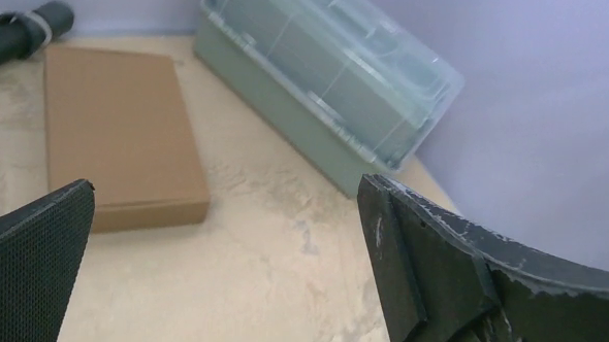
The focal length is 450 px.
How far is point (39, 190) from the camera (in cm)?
53.4
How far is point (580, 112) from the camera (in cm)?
70.2
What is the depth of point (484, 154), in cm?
83.7
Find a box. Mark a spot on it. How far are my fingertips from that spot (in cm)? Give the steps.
Where the fingertips would meet: at (232, 181), depth ≈ 14.8 cm
Box: at (296, 40), depth ≈ 67.1 cm
Forward = object depth - fingertip depth = 67.1 - 14.8 = 52.3 cm
Right of the fingertips ≈ 6.8 cm
Down from the fingertips ≈ -12.7 cm
Total distance = sqrt(forward^2 + right^2 + down^2) = sqrt(52.3^2 + 6.8^2 + (-12.7)^2) = 54.2 cm
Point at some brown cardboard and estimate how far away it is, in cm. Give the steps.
Position in the image: (120, 140)
Opposite edges: (46, 140), (191, 132)
Apparent size = sqrt((191 - 46)^2 + (140 - 132)^2) = 145 px
Real size ≈ 18.0 cm
Distance = focal length * real size / apparent size = 450 * 18.0 / 145 = 55.9 cm
